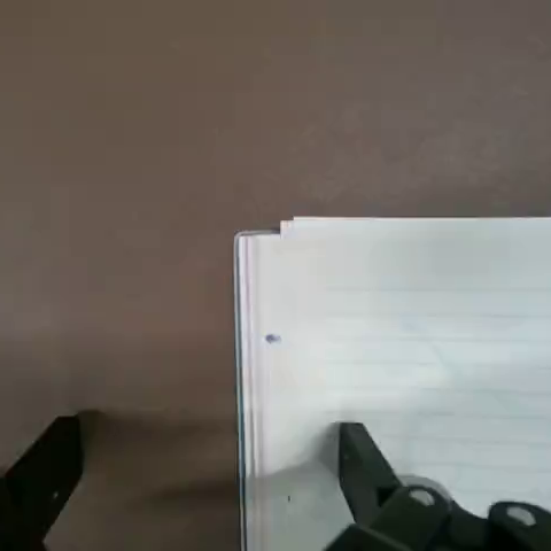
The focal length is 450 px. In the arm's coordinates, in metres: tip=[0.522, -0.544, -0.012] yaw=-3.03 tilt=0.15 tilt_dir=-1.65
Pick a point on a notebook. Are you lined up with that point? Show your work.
Notebook: at (447, 333)
Going straight down, the gripper lands at: (212, 426)
Gap right in the image ≈ 0.075 m
Gap up in the image ≈ 0.034 m
Image right, in the arm's axes = (cos(yaw), sin(yaw)) = (cos(-3.03), sin(-3.03)) = (-0.994, -0.111)
Image up, in the arm's axes = (-sin(yaw), cos(yaw)) = (0.111, -0.994)
Move = gap right × image right + gap up × image up = 0.075 × (-0.994, -0.111) + 0.034 × (0.111, -0.994) = (-0.071, -0.042) m
Goal = tip + move = (0.522, -0.544) + (-0.071, -0.042) = (0.451, -0.586) m
Length of the move = √((-0.071)² + (-0.042)²) = 0.082 m
Lined up (within 0.02 m)? 0.082 ≥ 0.02, so no
